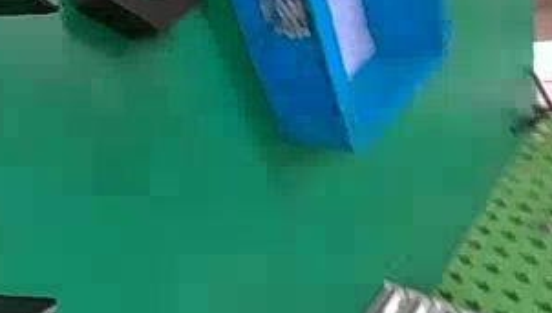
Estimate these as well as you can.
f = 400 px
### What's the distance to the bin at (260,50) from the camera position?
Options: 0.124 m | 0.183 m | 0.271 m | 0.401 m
0.401 m

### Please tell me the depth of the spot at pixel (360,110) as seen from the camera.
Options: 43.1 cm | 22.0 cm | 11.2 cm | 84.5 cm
43.1 cm

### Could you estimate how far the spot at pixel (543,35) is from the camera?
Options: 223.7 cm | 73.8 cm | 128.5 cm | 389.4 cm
223.7 cm

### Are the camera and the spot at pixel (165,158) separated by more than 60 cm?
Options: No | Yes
No

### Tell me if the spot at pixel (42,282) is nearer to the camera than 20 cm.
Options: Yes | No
No

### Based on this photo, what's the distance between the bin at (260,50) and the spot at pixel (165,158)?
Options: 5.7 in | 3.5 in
5.7 in

